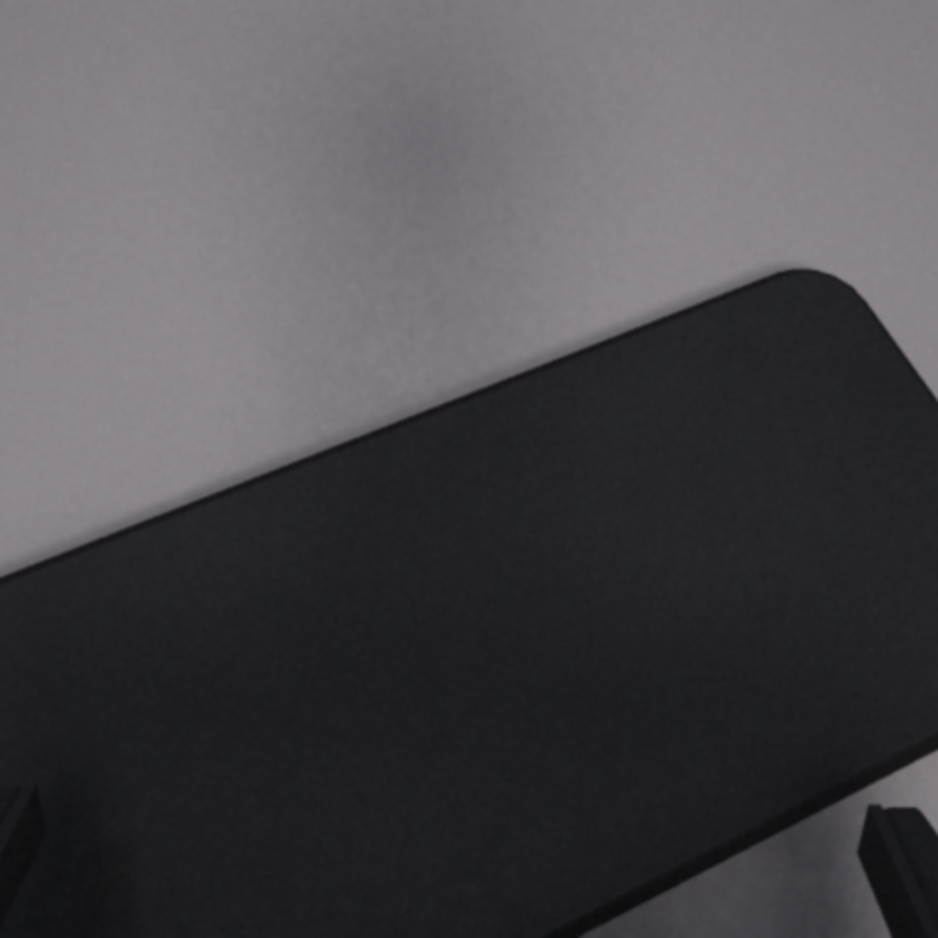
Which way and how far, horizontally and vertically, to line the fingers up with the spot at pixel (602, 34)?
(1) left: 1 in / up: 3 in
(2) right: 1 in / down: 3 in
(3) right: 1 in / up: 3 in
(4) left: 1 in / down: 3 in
(3)
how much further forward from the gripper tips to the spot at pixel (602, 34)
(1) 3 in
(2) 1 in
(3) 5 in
(3)
